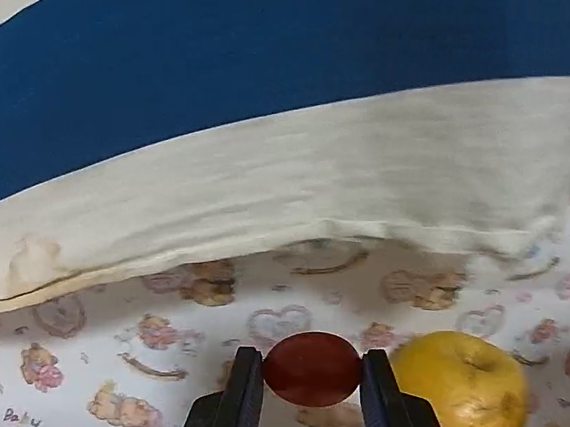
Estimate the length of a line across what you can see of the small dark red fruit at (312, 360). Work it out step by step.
True span: about 2.2 cm
Endpoints: (312, 331), (312, 406)
Span in pixels = 406 - 331 = 75 px
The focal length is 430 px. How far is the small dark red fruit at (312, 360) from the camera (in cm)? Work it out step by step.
Depth = focal length * true span / span in pixels = 430 * 2.2 / 75 = 12.6 cm
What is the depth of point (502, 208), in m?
0.10
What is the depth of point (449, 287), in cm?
24.3
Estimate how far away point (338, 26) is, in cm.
11.5
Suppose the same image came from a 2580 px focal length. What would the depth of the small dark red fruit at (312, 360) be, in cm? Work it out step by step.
Depth = focal length * true span / span in pixels = 2580 * 2.2 / 75 = 75.7 cm
